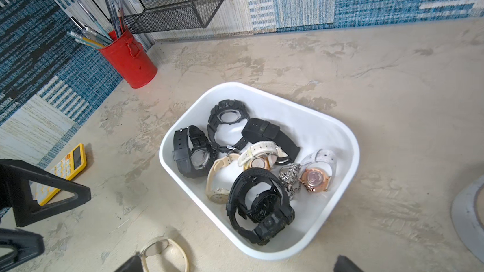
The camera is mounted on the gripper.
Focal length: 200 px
- which way do i move the gripper sideways to line up with the cream watch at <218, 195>?
- left
- Compared with the cream watch, which side is the white storage box at <314, 130> on in the image, left or right?
- right
- Should the white storage box at <314, 130> go down or up in the frame in order to reach the cream watch?
- down
- Does moving the gripper forward 3 inches result in the fingertips passing the cream watch? True or false?
- false
